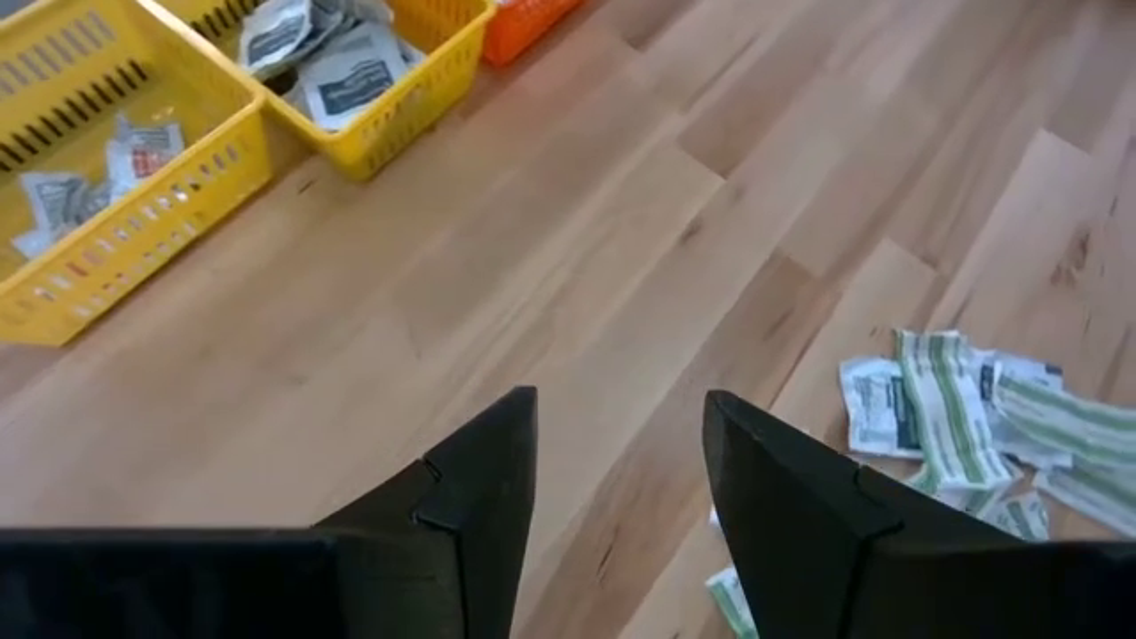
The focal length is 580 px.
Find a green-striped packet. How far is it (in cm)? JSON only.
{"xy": [936, 354], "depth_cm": 29.1}
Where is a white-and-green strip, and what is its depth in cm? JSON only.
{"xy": [1074, 425], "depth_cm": 28.4}
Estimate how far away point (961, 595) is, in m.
0.046
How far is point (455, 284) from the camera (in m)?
0.288
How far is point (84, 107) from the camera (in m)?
0.286
